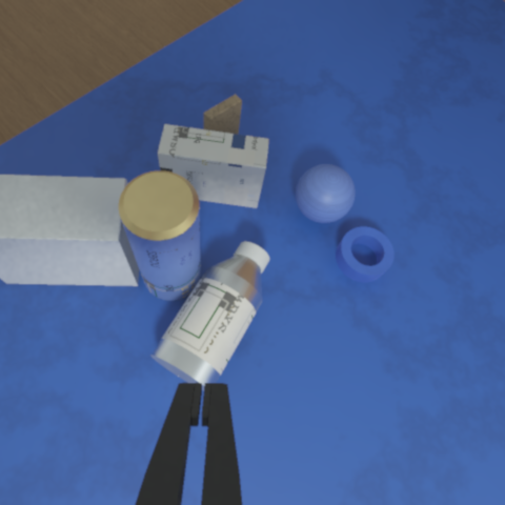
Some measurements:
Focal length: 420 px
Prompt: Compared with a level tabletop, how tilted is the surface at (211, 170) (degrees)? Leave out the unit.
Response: 90

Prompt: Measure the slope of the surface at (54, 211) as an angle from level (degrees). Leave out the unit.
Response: 0

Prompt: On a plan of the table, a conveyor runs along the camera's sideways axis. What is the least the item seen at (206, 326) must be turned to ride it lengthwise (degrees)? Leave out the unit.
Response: 61

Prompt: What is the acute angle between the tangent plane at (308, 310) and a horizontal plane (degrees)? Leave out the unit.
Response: 0

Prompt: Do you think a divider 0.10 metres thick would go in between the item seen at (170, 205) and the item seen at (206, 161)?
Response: No

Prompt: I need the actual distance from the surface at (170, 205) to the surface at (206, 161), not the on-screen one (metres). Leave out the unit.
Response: 0.11

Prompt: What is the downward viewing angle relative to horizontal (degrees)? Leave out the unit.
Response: 65

